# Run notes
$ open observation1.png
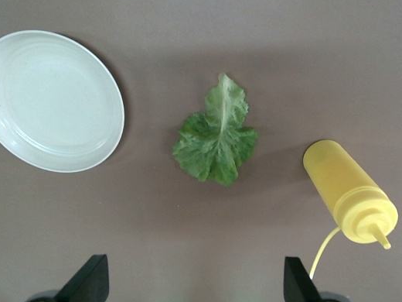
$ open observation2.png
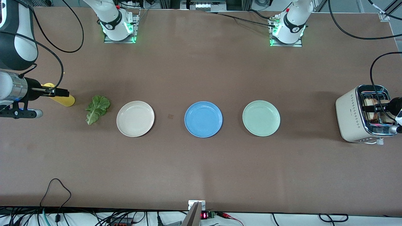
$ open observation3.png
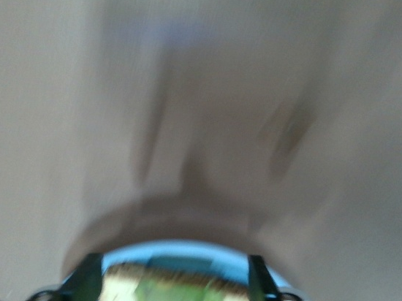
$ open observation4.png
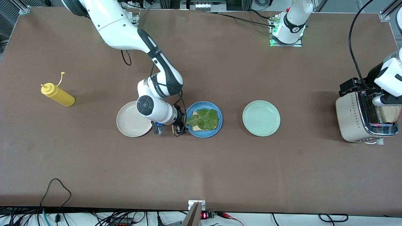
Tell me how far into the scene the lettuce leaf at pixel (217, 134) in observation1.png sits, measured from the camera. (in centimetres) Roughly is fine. 44 cm
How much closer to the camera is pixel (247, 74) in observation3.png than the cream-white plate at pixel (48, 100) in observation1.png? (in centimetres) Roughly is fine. 29 cm
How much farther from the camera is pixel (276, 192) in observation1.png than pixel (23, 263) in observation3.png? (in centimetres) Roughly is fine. 30 cm
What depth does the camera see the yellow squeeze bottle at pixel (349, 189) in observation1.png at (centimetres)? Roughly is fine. 33 cm
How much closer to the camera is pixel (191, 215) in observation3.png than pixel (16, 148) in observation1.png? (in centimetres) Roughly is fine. 27 cm
